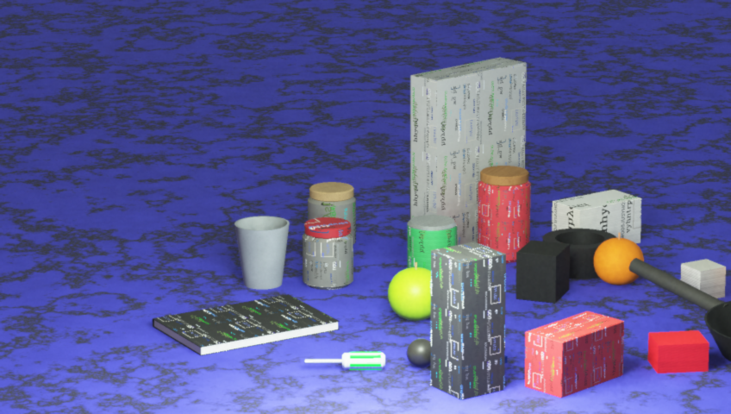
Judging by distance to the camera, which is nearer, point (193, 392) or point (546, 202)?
point (193, 392)

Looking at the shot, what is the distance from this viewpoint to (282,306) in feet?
11.231

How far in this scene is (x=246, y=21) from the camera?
5.635 m

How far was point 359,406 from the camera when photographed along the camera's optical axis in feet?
10.017

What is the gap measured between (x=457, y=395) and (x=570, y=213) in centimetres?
70.8

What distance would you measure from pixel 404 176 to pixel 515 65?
53.2cm

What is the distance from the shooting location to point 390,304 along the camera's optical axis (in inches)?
133.49

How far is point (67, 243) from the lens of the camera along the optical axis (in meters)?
3.793

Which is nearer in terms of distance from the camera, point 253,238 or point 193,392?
point 193,392

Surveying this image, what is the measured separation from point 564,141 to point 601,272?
93.1cm

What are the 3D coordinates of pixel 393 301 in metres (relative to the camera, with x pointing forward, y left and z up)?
(3.377, -0.040, -0.135)

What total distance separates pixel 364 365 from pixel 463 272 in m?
0.236

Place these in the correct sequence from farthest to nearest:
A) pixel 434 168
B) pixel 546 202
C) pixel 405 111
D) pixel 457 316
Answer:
1. pixel 405 111
2. pixel 546 202
3. pixel 434 168
4. pixel 457 316

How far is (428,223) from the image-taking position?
3.489 m

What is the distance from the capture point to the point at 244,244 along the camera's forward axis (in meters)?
3.531

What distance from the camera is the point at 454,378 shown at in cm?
307.8

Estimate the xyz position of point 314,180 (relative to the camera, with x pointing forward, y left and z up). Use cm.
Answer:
(417.4, 9.0, 4.6)
